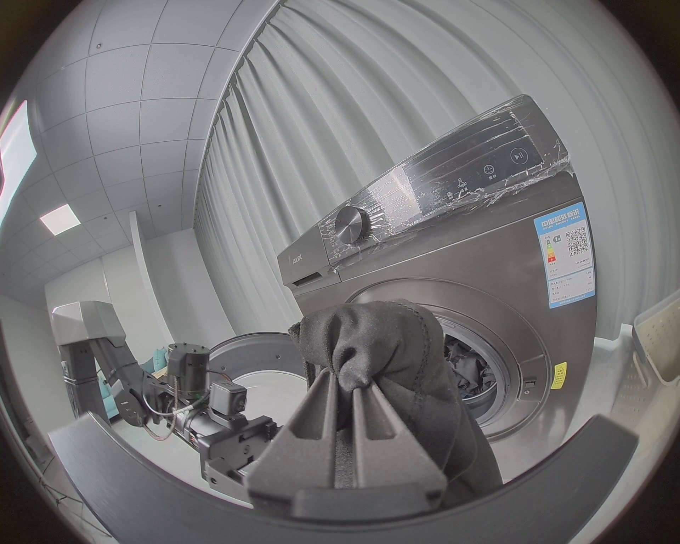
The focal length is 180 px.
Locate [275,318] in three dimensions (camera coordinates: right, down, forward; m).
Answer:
(-0.671, 0.490, 1.809)

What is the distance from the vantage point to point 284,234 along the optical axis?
1.232 meters

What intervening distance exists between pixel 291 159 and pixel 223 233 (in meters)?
1.677

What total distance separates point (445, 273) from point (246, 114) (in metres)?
1.919

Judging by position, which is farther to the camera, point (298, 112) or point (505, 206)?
point (298, 112)

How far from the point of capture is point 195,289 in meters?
3.201

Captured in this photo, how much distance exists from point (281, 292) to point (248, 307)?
108.7 cm

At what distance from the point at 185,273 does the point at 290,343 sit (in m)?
4.187

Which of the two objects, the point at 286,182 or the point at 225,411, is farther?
the point at 286,182

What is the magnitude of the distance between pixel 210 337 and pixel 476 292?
166.75 inches

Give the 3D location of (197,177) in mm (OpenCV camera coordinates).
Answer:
(-2311, -1504, 2290)

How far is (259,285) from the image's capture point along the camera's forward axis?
1.809m

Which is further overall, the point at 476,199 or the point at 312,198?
the point at 312,198

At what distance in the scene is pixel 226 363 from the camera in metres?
0.341

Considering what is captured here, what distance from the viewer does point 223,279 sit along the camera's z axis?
276.3cm

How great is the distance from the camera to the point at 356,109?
71.5 centimetres

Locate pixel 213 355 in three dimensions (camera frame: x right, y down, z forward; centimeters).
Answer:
(-28.3, 18.7, 33.6)

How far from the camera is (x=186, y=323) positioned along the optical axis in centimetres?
288.7

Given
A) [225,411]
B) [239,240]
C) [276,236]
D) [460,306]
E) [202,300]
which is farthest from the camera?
[202,300]

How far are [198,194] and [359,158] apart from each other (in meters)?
3.357

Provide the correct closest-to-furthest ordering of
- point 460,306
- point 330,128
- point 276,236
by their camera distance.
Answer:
point 460,306 < point 330,128 < point 276,236

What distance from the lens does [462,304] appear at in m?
0.225

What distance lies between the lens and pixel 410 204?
0.217 metres
